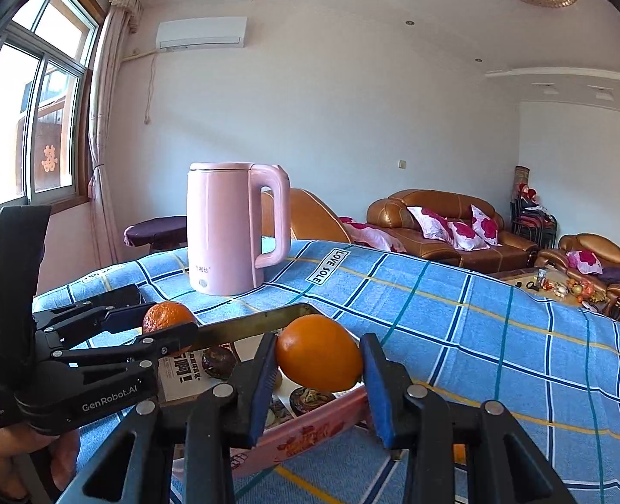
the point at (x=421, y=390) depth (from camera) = 0.07 meters.
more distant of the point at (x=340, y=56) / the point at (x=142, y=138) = The point at (x=340, y=56).
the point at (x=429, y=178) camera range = 2.76 meters.
